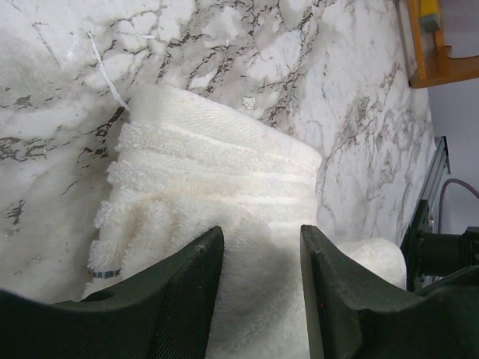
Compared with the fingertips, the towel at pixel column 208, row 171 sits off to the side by 0.023m left.
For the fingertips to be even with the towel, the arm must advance 0.023m.
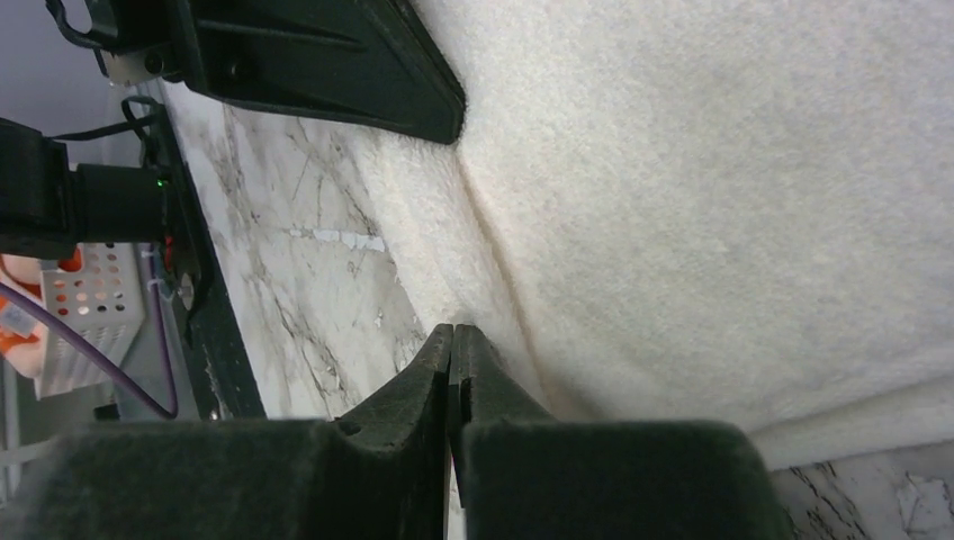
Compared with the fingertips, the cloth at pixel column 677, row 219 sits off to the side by 0.050m right.
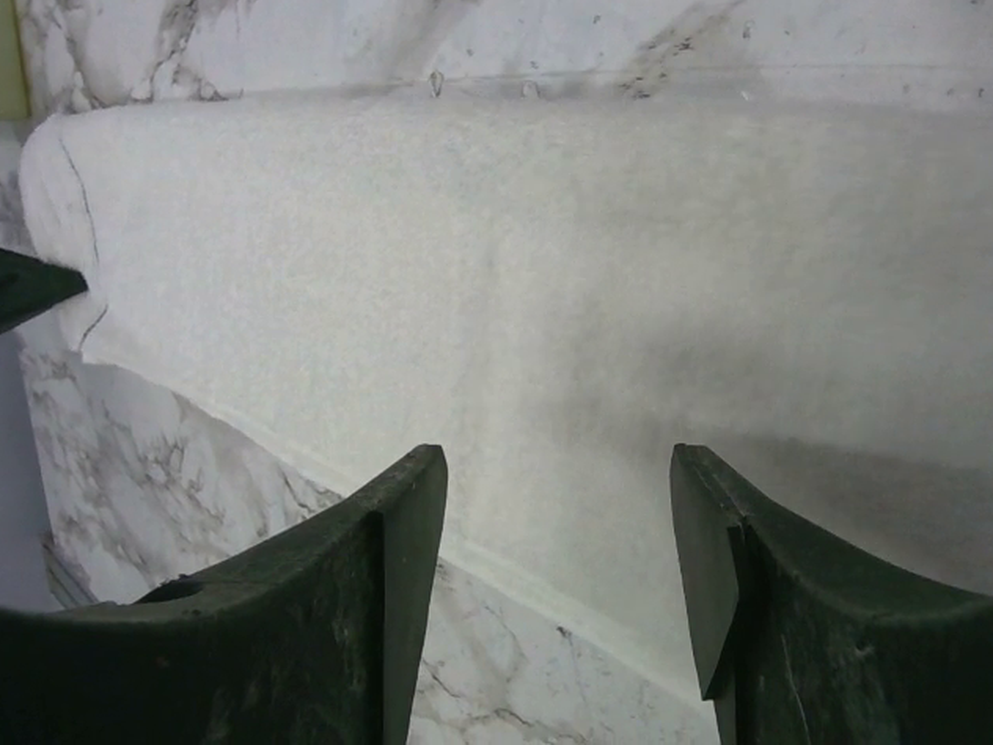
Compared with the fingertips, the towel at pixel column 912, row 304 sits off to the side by 0.071m right.
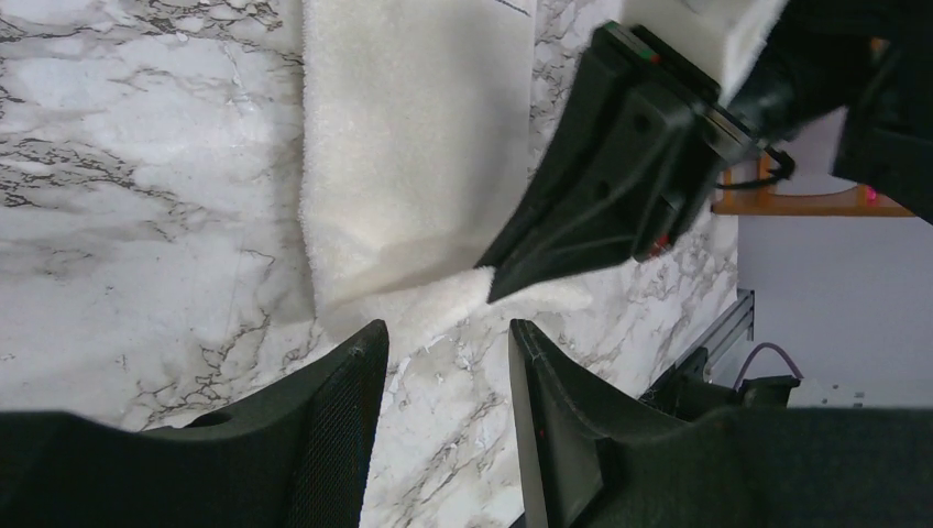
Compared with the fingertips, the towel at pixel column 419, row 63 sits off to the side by 0.019m left.
